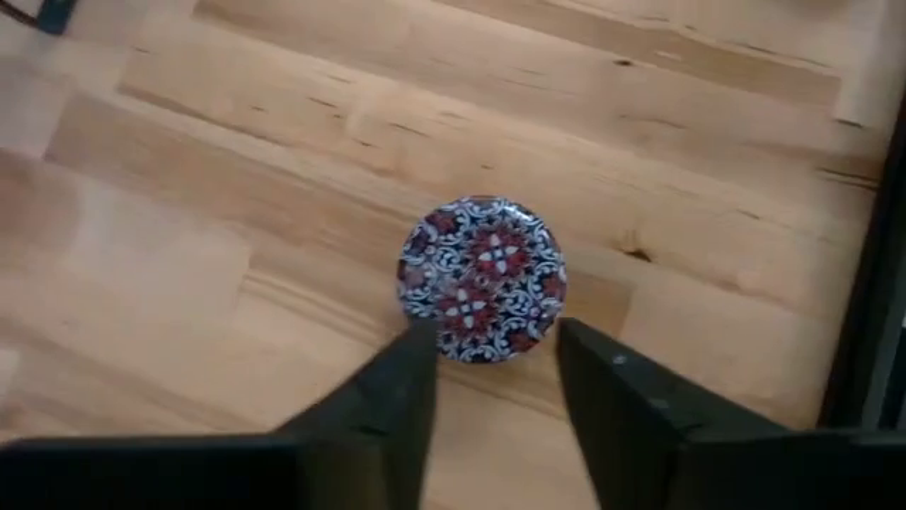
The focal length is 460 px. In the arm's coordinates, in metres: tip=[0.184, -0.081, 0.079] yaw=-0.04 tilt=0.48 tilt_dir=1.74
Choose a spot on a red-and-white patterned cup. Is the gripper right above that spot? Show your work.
Red-and-white patterned cup: pixel (480, 278)
Spot straight below the gripper: (508, 327)
Gap right in the image ≈ -0.010 m
Gap up in the image ≈ 0.018 m
Image right, in the arm's axes = (cos(yaw), sin(yaw)) = (cos(-0.04), sin(-0.04)) = (0.999, -0.040)
Image up, in the arm's axes = (-sin(yaw), cos(yaw)) = (0.040, 0.999)
Move = gap right × image right + gap up × image up = -0.010 × (0.999, -0.040) + 0.018 × (0.040, 0.999) = (-0.009, 0.018) m
Target = tip + move = (0.184, -0.081) + (-0.009, 0.018) = (0.175, -0.063) m
Distance to move = √((-0.009)² + 0.018²) = 0.02012 m
Lined up (within 0.02 m)? 0.02012 ≥ 0.02, so no
